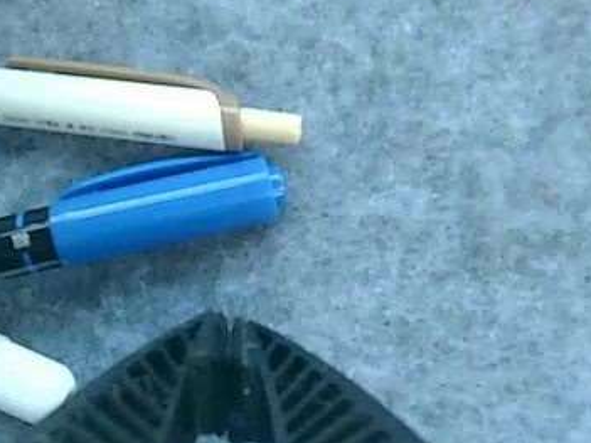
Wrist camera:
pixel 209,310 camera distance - 13 centimeters
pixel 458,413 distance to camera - 13 centimeters
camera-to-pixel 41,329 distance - 14 centimeters
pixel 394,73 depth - 14 centimeters
